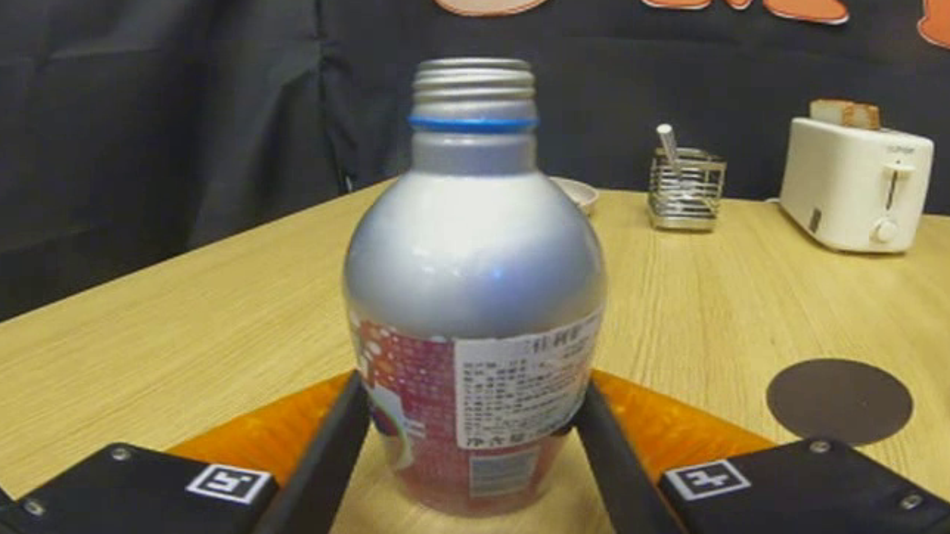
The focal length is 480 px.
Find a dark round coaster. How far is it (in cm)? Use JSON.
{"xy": [840, 401], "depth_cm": 18.5}
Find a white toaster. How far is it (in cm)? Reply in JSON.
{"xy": [856, 183], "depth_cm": 37.2}
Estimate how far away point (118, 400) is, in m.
0.222
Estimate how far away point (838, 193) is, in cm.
39.3
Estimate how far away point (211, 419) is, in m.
0.217
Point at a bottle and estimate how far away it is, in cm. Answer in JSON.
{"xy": [472, 297], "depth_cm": 10.2}
